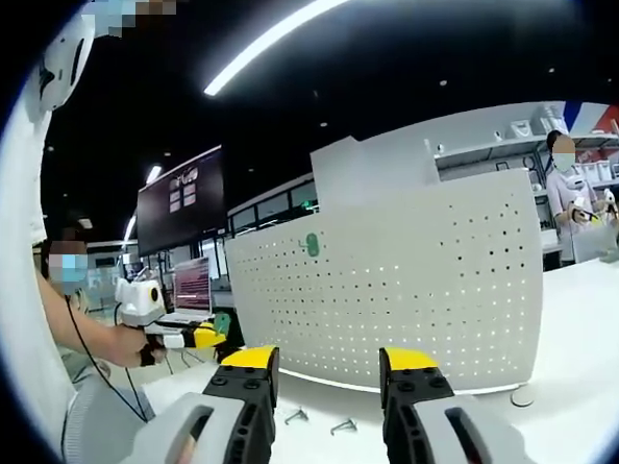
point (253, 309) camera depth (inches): 21.6
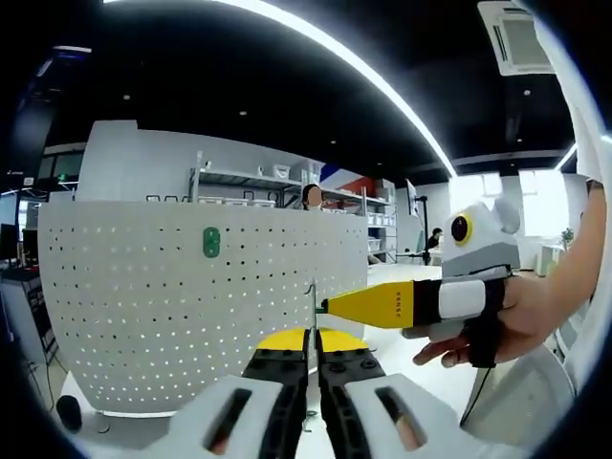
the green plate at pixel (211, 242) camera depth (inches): 10.8
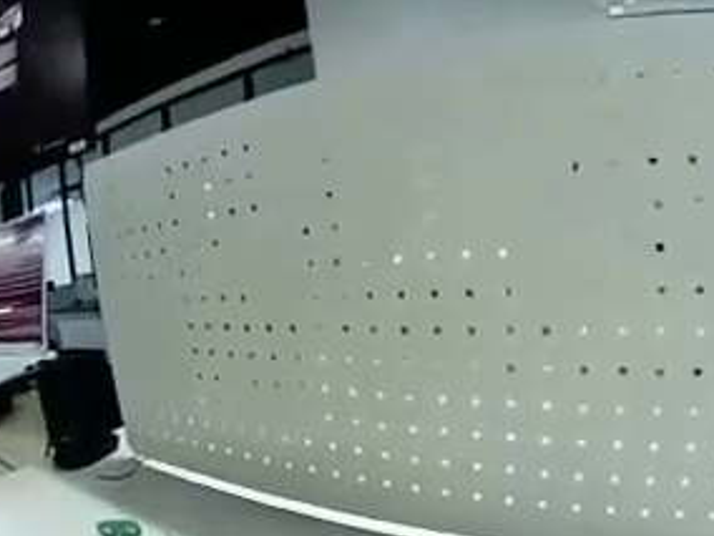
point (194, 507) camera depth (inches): 19.0
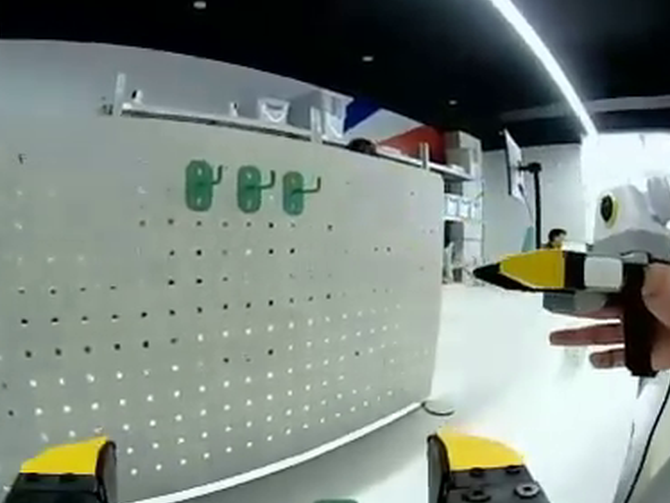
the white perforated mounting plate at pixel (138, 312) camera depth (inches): 11.0
